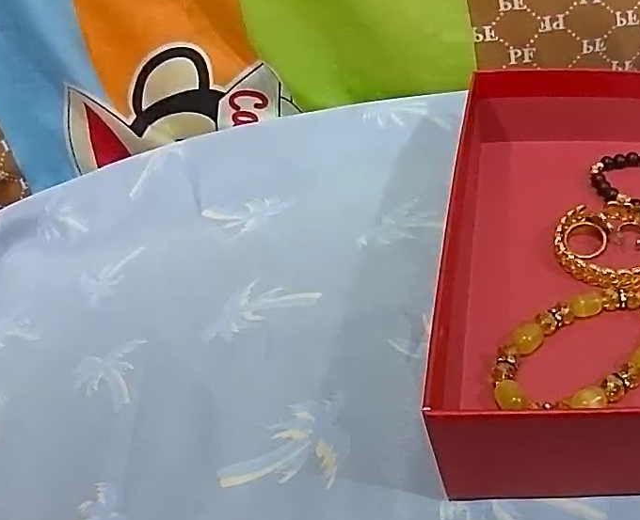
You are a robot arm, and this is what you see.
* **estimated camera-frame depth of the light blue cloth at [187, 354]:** 268 millimeters.
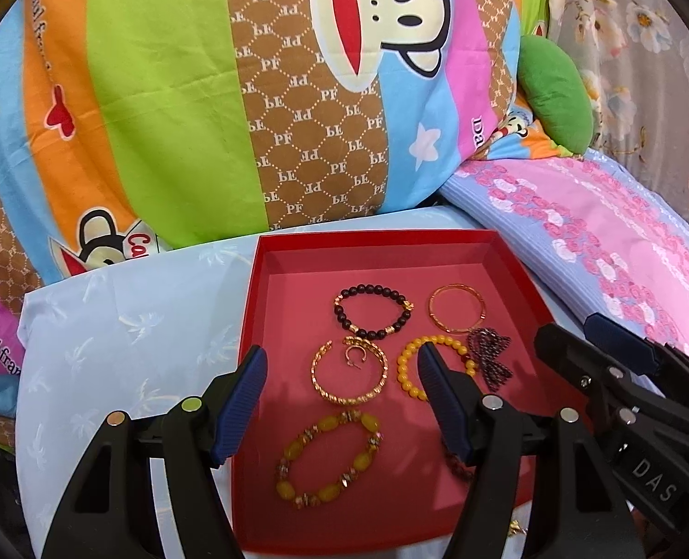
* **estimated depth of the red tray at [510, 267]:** 244 millimeters.
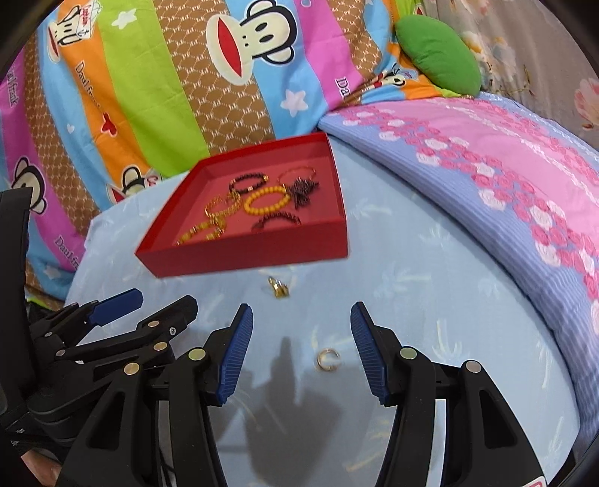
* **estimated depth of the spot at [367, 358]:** 88 millimeters.
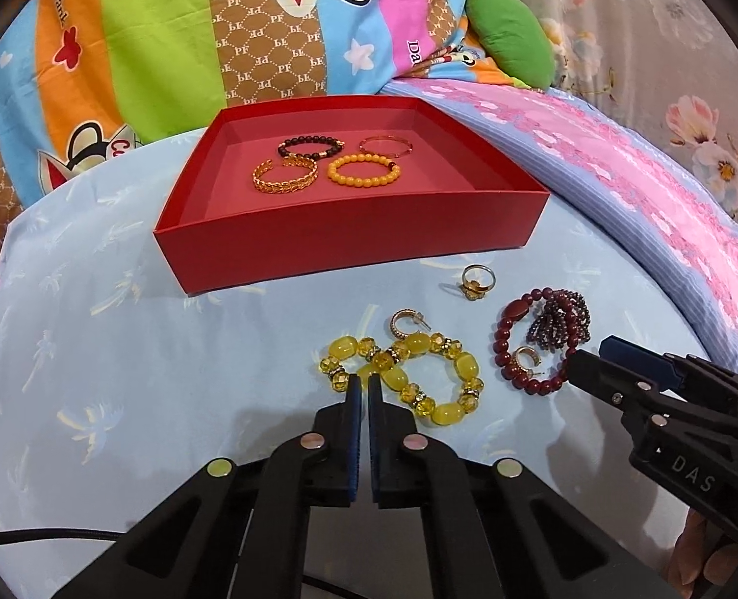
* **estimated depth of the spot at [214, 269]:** 149 millimeters.
